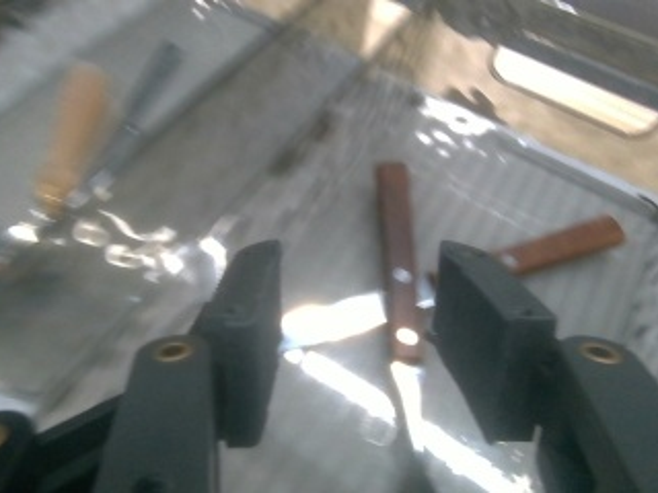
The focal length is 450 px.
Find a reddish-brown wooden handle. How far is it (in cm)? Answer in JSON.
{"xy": [393, 175], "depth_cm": 21.4}
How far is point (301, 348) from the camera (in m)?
0.194
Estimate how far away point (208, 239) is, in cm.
21.8
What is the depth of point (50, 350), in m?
0.160
